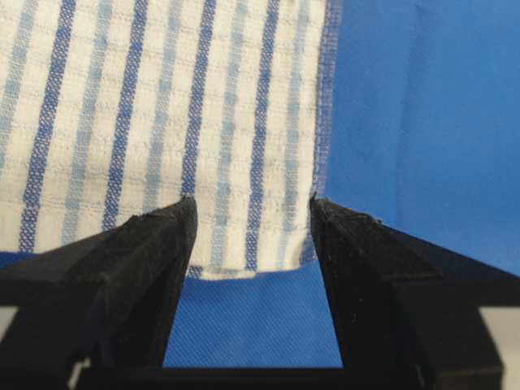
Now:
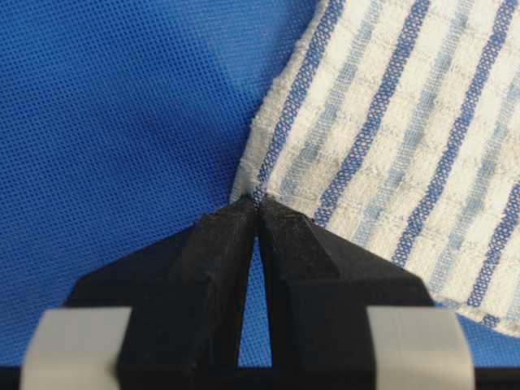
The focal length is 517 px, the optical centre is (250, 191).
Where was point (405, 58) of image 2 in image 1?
[60, 74]
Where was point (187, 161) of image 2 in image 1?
out of view
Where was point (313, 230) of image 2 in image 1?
on the gripper
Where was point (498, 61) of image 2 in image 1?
[142, 65]
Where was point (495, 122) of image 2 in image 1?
[153, 111]
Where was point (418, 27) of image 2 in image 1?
[66, 48]
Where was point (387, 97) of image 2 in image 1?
[53, 107]
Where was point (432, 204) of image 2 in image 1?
[115, 186]
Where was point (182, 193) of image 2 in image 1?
out of view
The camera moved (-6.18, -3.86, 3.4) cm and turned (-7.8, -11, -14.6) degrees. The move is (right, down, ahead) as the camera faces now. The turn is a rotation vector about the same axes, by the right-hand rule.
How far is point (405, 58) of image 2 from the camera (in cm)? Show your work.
Same point in image 1: (60, 74)
Lens distortion: small
With the camera's turn undone = (60, 74) rotated by (7.8, 11, 14.6) degrees = (203, -28)
Disparity in x = 203 - 405 = -202 px
Pixels from centre = 203 - 250 = -47 px
Depth = (focal length × move right - pixels from centre × move ahead) / disparity = (517 × (-6.18) - (-47) × 3.4) / (-202) = (-3195.06 - (-159.8)) / (-202) = -3035.26 / (-202) = 15.0 cm
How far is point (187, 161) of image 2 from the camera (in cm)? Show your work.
Same point in image 1: out of view, so can't triangulate
Estimated depth ≈ 14.9 cm
